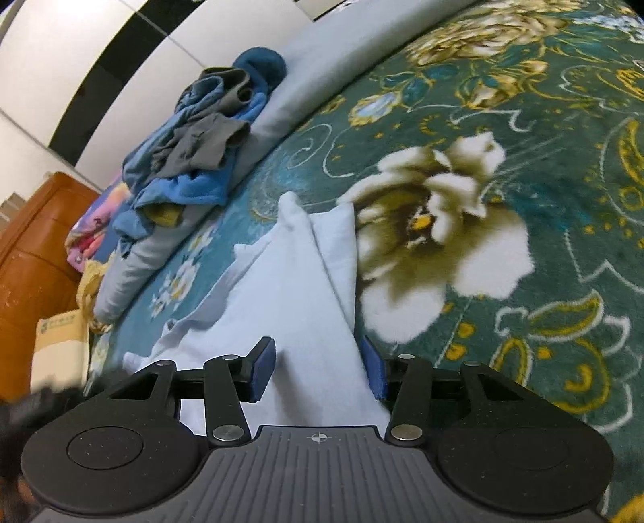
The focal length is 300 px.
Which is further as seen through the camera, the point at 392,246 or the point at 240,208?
the point at 240,208

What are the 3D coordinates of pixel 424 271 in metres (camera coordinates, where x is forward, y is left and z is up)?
(0.164, -0.060, 0.003)

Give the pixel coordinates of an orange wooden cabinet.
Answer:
(32, 249)

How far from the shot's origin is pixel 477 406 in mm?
61

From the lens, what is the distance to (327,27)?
57.0 cm

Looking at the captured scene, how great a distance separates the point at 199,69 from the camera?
4.327 feet

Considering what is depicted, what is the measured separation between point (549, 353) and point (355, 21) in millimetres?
624

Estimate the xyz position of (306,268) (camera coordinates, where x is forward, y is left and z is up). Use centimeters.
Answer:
(18.8, 0.7, 0.5)

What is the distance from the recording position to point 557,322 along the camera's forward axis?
0.101 m

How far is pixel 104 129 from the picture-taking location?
4.485 ft

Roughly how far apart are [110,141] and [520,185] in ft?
6.844

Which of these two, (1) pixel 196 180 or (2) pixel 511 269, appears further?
(1) pixel 196 180

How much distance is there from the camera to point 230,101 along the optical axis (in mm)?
425

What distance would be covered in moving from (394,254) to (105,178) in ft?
6.935

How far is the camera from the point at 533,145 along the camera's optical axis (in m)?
0.146

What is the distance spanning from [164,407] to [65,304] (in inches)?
52.71

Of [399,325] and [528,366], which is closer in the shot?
[528,366]

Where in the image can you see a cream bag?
[56,346]

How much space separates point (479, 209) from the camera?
156 millimetres
